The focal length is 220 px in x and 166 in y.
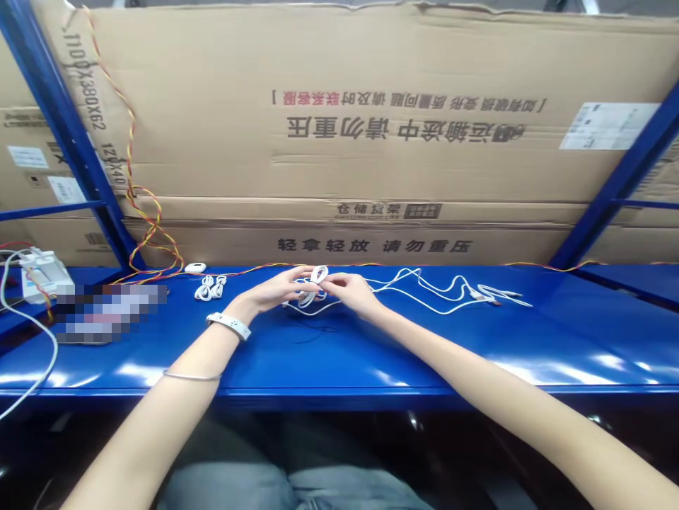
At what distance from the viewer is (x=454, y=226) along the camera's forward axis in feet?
1.969

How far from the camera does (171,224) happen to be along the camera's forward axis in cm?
47.6

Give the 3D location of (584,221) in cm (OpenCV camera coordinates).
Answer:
(58.9, -11.0, 66.7)

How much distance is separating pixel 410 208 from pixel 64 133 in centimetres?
72.1

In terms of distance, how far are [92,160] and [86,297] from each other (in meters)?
0.388

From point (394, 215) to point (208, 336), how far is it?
0.475 meters

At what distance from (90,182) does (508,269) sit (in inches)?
41.25

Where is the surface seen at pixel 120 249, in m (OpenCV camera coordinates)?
(-0.545, -0.020, 0.475)

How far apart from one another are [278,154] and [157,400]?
1.649 ft

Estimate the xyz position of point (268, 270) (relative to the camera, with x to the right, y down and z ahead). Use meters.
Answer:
(-0.186, 0.052, 0.561)

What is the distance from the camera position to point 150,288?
15.84 inches

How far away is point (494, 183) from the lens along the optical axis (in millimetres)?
554

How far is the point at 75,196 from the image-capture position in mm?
422

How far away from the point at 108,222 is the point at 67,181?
5.57 inches

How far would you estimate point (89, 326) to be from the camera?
0.303 meters

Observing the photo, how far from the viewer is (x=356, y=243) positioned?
1.901ft

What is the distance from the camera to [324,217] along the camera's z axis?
512 mm

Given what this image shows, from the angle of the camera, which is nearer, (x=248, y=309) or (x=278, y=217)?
(x=248, y=309)

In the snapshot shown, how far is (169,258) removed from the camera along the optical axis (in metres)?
0.519
